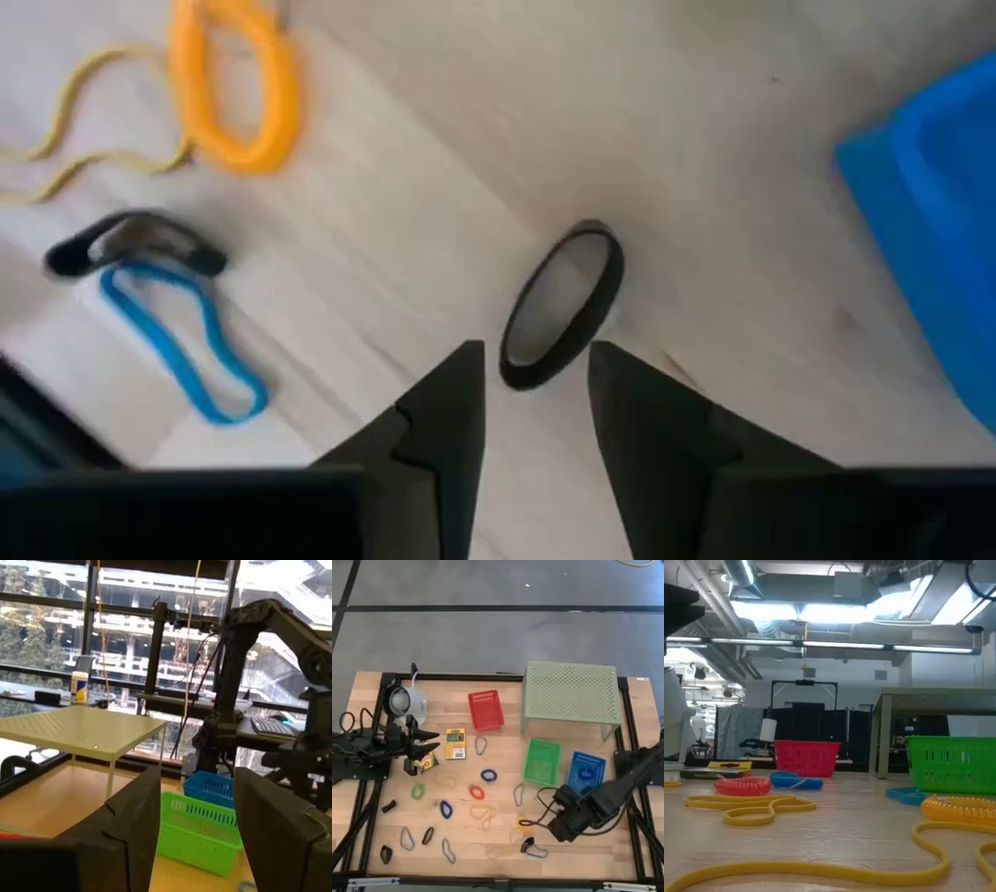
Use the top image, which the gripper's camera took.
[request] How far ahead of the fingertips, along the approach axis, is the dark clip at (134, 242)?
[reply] About 7.0 cm, forward only.
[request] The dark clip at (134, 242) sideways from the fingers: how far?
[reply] 13.5 cm to the left to line up with the dark clip at (134, 242).
